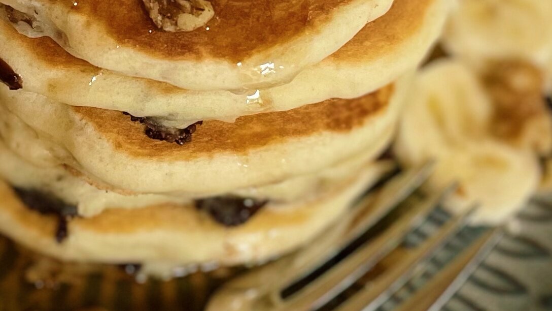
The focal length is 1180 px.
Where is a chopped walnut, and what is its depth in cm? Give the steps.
Position in the image: (521, 107)
Opposite edges: (499, 61), (544, 156)
Size in pixels = √((544 − 499)² + (156 − 61)²) = 105 px
Actual size ≈ 2.2 cm
Distance from the camera = focal length × actual size ÷ size in pixels = 1180 × 2.2 ÷ 105 = 24.7 cm
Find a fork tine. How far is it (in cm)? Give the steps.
Position in the image: (343, 239)
Opposite edges: (230, 288), (432, 167)
Size in pixels = √((432 − 230)² + (288 − 167)²) = 235 px
Actual size ≈ 4.4 cm
Distance from the camera = focal length × actual size ÷ size in pixels = 1180 × 4.4 ÷ 235 = 22.1 cm
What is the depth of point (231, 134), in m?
0.193
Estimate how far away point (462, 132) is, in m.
0.245
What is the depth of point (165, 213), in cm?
20.6
